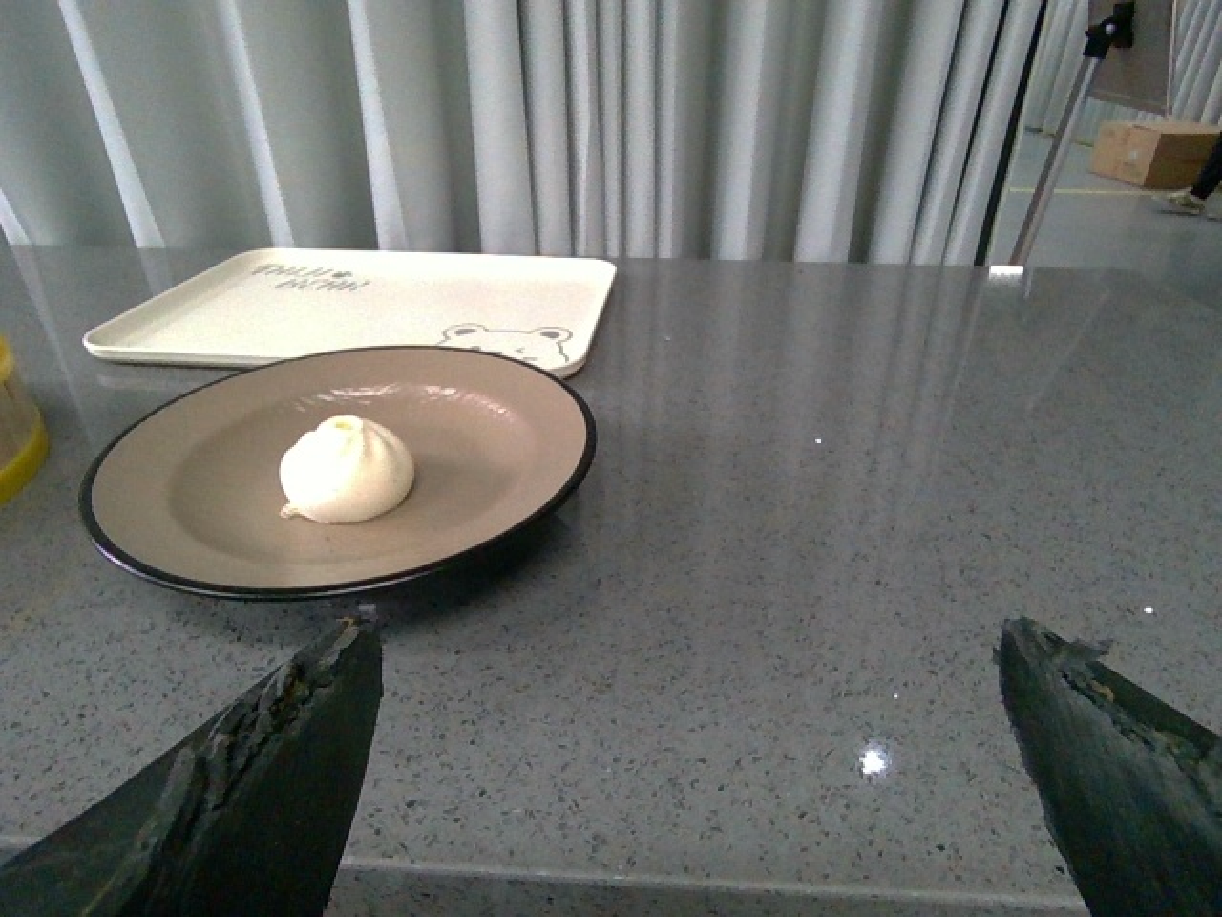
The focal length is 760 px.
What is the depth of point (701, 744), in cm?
26.2
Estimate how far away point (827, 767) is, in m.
0.254
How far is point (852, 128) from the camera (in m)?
0.722
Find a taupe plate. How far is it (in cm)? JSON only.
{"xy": [180, 497], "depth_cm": 33.5}
